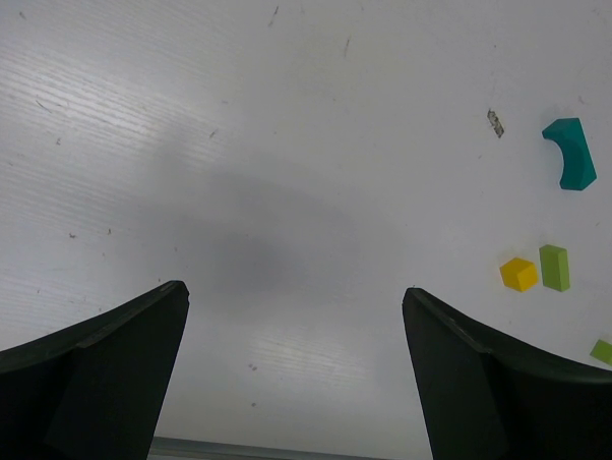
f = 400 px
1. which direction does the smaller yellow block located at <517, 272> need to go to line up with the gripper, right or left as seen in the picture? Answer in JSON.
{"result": "left"}
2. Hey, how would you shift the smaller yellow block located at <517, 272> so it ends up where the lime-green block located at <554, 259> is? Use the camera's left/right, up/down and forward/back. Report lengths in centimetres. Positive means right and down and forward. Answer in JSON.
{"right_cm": 5.1, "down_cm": -1.4, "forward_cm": 1.8}
